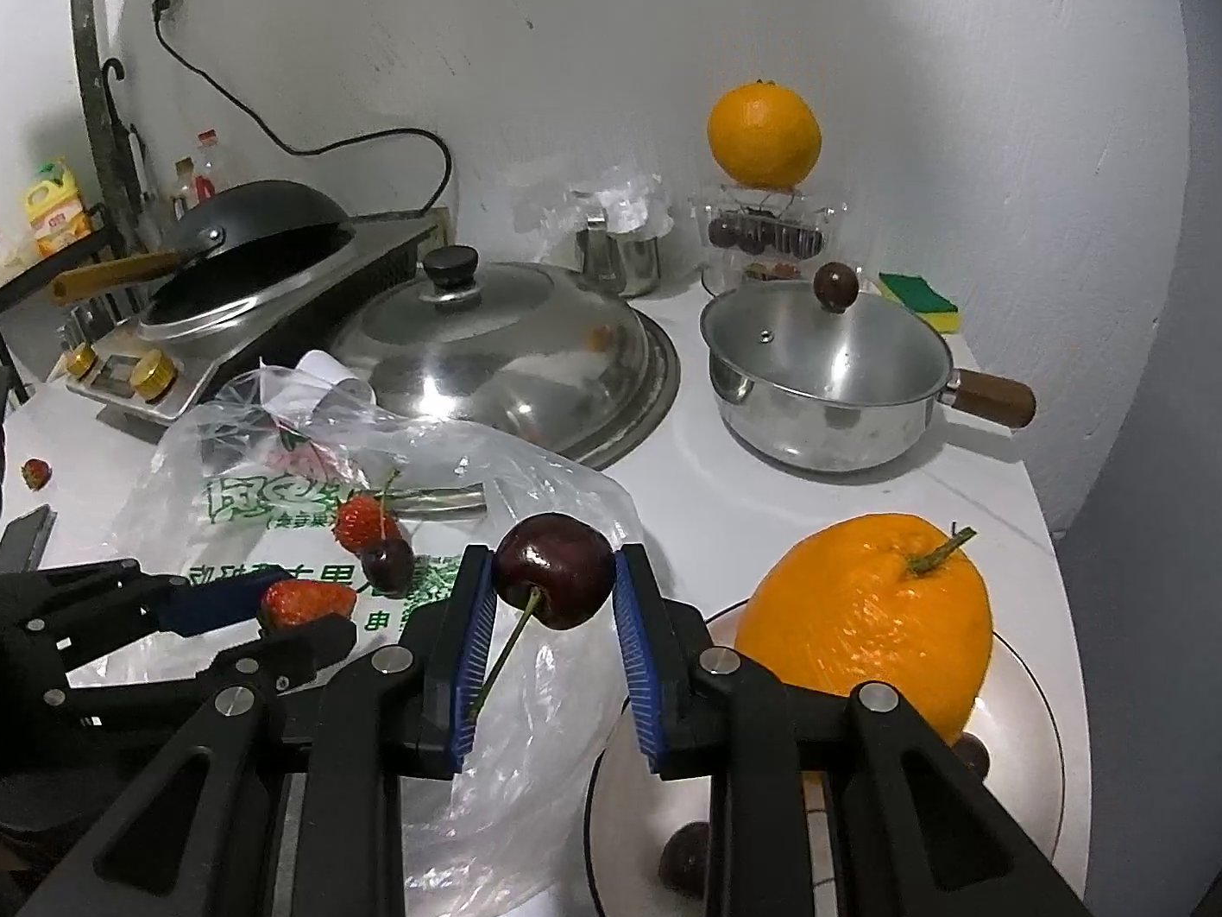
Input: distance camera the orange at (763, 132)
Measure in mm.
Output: 333 mm
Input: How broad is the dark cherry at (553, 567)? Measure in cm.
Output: 2.6 cm
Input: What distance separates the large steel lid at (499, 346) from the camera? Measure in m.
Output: 0.339 m
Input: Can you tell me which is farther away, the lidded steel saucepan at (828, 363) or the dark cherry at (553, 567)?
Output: the lidded steel saucepan
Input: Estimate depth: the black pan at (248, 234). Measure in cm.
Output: 49.8 cm
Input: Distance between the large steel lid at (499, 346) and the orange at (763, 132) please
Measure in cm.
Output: 25.4 cm
